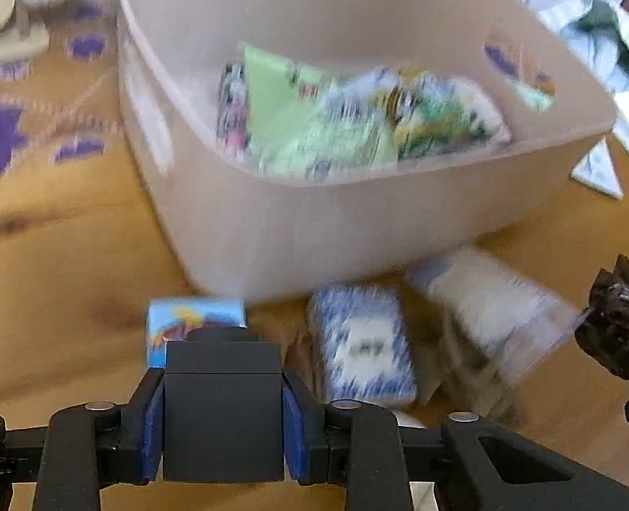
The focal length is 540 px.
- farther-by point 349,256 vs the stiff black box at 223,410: 6 inches
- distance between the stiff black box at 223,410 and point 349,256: 6 inches
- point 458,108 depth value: 14 inches
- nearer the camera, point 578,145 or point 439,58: point 578,145
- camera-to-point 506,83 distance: 16 inches
